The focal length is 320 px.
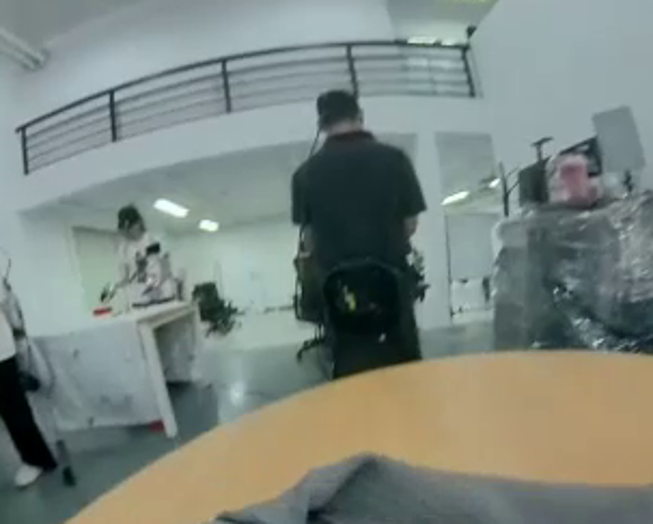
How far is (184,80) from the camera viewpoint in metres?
3.84

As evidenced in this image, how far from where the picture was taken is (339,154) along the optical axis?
1.15 meters

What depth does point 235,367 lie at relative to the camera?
3.08 m

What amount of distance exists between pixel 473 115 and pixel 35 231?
19.832 ft

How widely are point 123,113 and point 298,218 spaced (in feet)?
13.14

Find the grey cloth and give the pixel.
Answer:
(451, 494)

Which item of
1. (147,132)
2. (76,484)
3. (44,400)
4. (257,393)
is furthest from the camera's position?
(147,132)

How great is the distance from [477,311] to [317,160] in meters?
3.85

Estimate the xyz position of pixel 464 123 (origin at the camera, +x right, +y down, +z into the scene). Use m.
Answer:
(1.651, -1.703, 3.898)

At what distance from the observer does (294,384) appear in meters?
2.41

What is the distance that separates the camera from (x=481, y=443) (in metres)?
0.27

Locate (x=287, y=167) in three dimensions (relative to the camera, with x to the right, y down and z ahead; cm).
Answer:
(-53.1, -136.8, 473.6)

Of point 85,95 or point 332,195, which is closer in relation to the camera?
point 332,195

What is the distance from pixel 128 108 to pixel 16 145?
1840mm

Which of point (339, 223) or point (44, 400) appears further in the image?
point (44, 400)

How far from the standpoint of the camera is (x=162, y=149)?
371.3cm

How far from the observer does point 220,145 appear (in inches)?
147.87

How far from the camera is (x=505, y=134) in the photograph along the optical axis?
139.98 inches
